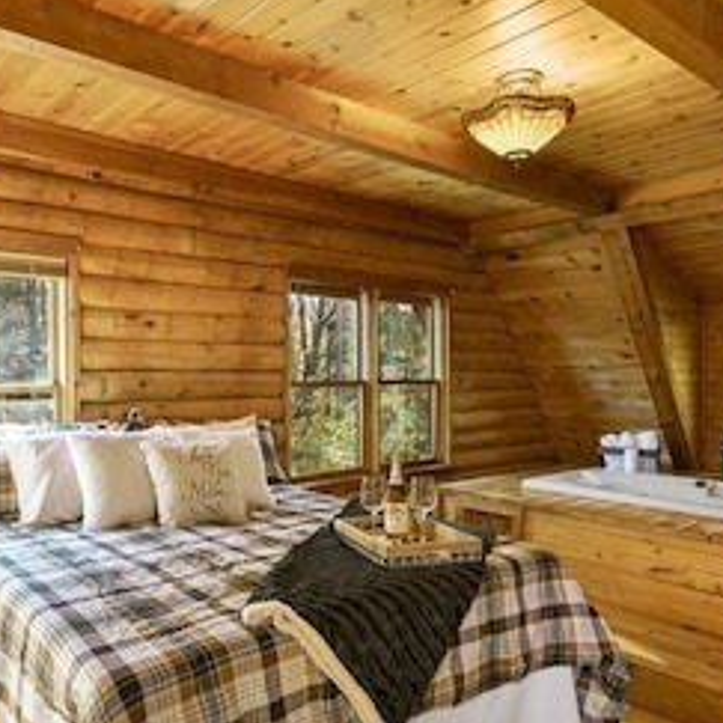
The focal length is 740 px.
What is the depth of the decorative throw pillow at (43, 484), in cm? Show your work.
Opposite edges: (35, 432), (53, 526)
True size ≈ 36.9 cm
Apparent size = √((53 - 35)² + (526 - 432)²) = 96 px
Depth = focal length × true size / apparent size = 740 × 36.9 / 96 = 284.4 cm
